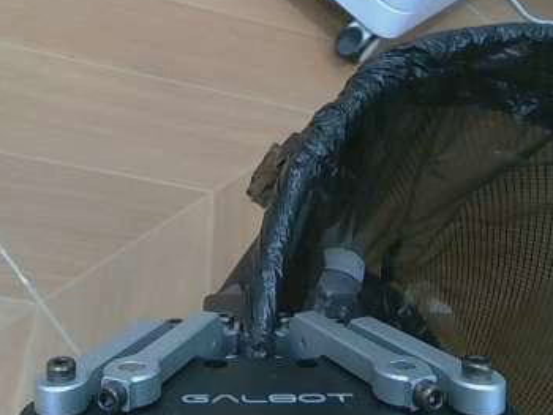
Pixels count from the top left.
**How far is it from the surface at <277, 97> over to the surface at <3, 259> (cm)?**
36.3

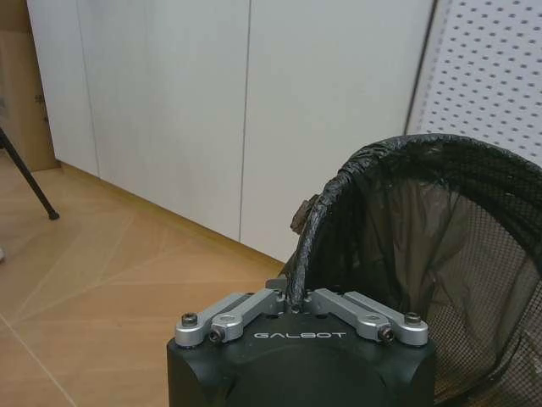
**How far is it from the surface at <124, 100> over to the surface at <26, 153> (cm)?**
71.9

